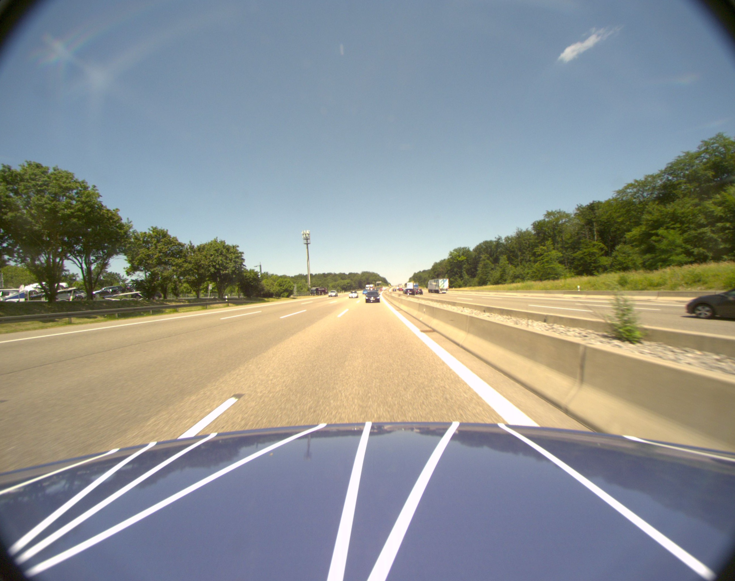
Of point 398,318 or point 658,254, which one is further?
point 658,254

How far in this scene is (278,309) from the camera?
935 inches

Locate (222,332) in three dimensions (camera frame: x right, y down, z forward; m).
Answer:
(-6.28, 1.67, 11.05)

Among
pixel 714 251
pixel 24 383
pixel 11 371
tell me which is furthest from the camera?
pixel 714 251

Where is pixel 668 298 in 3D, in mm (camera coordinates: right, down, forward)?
(24081, 368, 20759)

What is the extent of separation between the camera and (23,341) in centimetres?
1016

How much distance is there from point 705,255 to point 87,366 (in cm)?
5528

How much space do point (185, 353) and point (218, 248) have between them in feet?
153

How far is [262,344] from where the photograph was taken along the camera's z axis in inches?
330

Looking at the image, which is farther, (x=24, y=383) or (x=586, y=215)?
(x=586, y=215)

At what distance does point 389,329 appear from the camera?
422 inches

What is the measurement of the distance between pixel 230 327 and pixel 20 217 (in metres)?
18.4

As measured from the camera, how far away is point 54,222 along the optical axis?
793 inches

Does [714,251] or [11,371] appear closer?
[11,371]

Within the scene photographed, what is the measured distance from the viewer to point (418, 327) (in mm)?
10942

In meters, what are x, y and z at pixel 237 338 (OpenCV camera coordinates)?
(-4.86, 1.66, 9.56)

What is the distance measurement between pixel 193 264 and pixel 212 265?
592 cm

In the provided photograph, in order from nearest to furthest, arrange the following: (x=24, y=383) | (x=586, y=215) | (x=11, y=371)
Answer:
1. (x=24, y=383)
2. (x=11, y=371)
3. (x=586, y=215)

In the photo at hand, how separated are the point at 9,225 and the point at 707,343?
124 feet

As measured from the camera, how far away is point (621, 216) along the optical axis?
217 ft

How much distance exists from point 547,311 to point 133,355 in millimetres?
19779

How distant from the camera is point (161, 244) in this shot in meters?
32.3

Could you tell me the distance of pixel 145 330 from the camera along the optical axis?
12.2 metres
